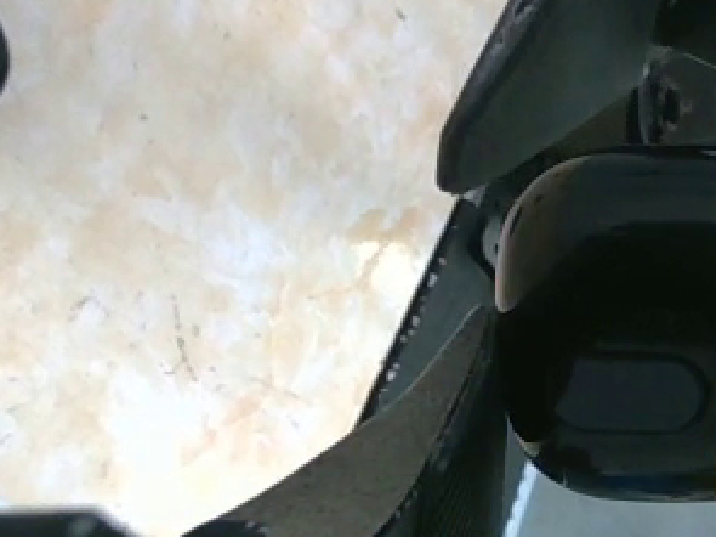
is the point at column 518, row 61 further away than 10 centimeters from cam
1: Yes 2: No
Answer: 1
How far are the point at column 535, row 8 and the point at column 532, row 409 from each other?
1: 11.4 centimeters 2: 3.7 centimeters 3: 6.5 centimeters 4: 2.1 centimeters
Answer: 3
How far is the point at column 523, row 202 from where the picture was taken?
1: 2.9 centimeters 2: 12.8 centimeters 3: 6.1 centimeters 4: 1.4 centimeters
Answer: 2
Quick sanity check: the point at column 256, row 535 more than 10 centimeters out from the camera?
1: No 2: Yes
Answer: 1
Estimate the distance from the camera to the point at column 532, row 409.
1: 13.0 centimeters 2: 8.6 centimeters
Answer: 1
Not the pixel distance, the real one: how far is the point at column 256, row 535 from the point at column 518, row 61?
1: 10.2 centimeters 2: 17.5 centimeters
Answer: 1
How much farther away does the point at column 328, row 202 sit than the point at column 535, row 8?
1: 30.5 centimeters 2: 19.6 centimeters
Answer: 1
